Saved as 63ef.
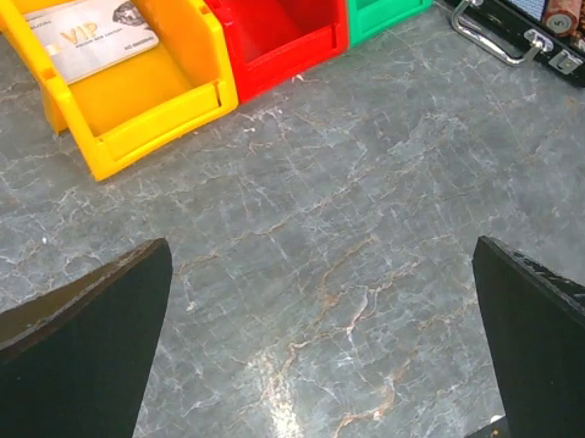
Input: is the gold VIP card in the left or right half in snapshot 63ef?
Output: left
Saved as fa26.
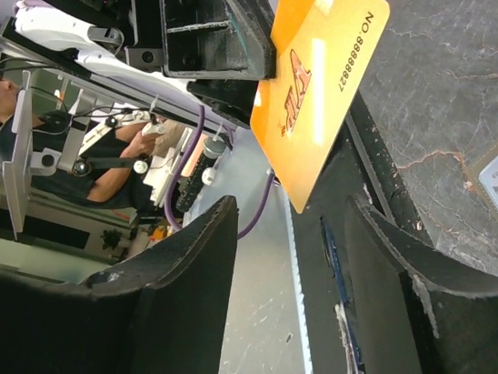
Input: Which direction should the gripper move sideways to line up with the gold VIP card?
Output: right
